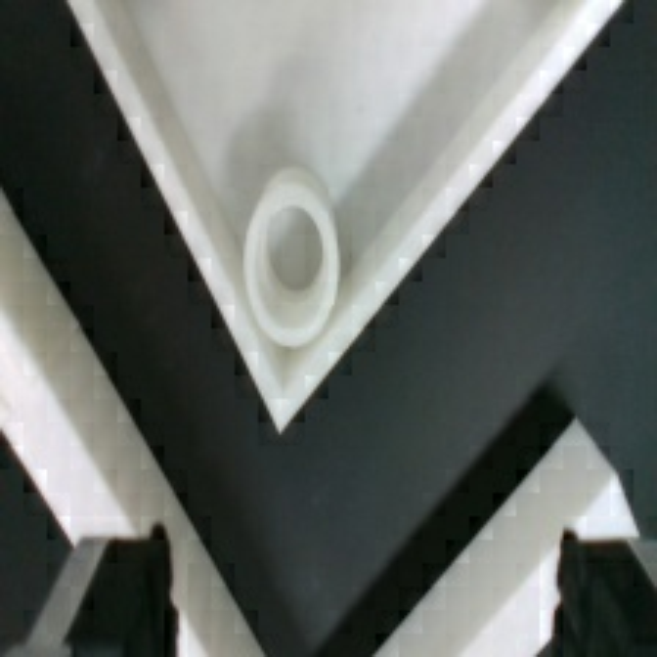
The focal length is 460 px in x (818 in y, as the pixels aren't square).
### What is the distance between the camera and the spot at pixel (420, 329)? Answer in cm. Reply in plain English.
The spot at pixel (420, 329) has a depth from the camera of 19.1 cm.

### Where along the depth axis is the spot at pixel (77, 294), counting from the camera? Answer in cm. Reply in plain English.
The camera depth at the spot at pixel (77, 294) is 18.1 cm.

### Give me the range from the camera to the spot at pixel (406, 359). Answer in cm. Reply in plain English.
The spot at pixel (406, 359) lies at roughly 19.3 cm from the camera.

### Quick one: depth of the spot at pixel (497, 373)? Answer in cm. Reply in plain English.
Looking through the camera, the spot at pixel (497, 373) is about 19.5 cm away.

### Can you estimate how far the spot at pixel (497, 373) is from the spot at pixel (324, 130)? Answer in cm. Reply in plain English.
The spot at pixel (324, 130) and the spot at pixel (497, 373) sit about 9.3 cm from each other.

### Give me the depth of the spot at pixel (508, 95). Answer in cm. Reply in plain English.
The estimated depth of the spot at pixel (508, 95) from the camera is 14.8 cm.

